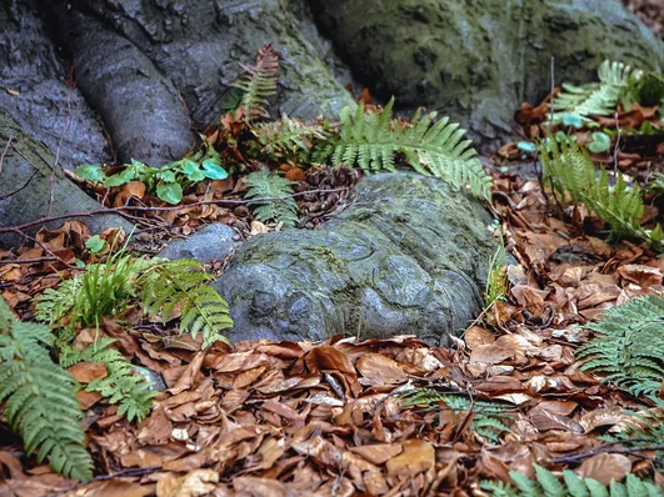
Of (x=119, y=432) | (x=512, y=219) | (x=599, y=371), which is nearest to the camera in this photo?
(x=119, y=432)

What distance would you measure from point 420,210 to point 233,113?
138 cm

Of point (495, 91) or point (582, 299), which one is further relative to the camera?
point (495, 91)

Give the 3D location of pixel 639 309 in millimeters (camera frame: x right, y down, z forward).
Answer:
(1458, 288, 3027)

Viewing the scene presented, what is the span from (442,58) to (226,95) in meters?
1.85

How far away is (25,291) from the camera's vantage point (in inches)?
115

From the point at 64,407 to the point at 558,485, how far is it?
160 cm

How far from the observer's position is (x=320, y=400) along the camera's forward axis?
8.14 ft

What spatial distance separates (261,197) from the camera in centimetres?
359

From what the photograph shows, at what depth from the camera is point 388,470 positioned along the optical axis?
215cm

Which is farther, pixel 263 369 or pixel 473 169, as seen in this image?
pixel 473 169

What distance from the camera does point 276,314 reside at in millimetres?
2747

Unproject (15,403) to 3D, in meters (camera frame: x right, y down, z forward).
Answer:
(-1.00, 0.49, 2.03)

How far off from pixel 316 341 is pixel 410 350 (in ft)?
1.36

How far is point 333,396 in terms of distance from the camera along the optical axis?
98.8 inches

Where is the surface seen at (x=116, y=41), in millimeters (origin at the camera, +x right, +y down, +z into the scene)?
(-1382, -1330, 4140)

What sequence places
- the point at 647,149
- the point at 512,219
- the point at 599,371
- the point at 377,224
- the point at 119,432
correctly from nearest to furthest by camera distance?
the point at 119,432 → the point at 599,371 → the point at 377,224 → the point at 512,219 → the point at 647,149

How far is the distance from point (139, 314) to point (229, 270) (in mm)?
438

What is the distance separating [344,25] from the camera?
499 centimetres

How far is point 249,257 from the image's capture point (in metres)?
2.99

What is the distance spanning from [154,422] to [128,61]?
8.74 feet

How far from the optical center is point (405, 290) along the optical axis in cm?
301
